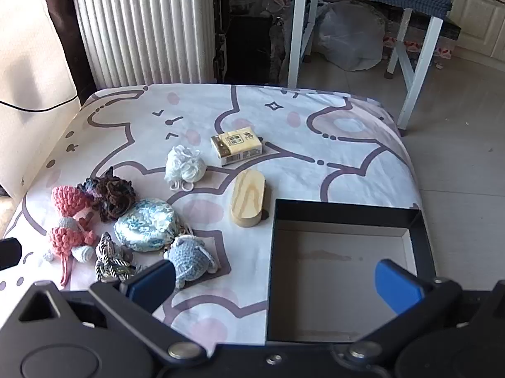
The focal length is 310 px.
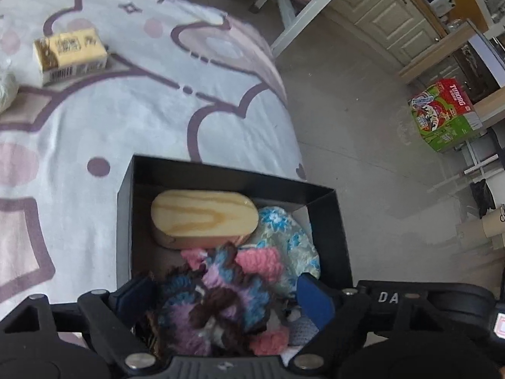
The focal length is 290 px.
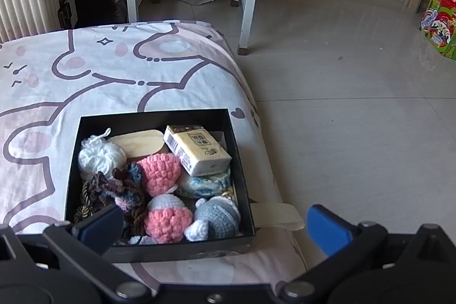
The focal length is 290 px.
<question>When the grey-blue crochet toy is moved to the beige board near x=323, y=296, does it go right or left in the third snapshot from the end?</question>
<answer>right</answer>
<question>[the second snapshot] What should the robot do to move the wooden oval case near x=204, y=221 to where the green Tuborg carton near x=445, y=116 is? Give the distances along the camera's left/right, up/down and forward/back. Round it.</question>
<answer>right 122 centimetres / up 53 centimetres / forward 91 centimetres</answer>
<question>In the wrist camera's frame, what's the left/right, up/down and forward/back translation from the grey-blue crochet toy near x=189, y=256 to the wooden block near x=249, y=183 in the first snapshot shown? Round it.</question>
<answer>right 6 centimetres / up 9 centimetres / forward 11 centimetres</answer>
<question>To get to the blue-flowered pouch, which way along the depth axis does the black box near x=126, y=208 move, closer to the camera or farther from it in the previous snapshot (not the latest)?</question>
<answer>farther</answer>
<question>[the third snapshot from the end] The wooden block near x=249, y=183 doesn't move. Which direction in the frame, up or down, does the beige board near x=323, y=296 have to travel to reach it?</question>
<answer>up</answer>
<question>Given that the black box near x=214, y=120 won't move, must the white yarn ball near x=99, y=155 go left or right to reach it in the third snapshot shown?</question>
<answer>right</answer>
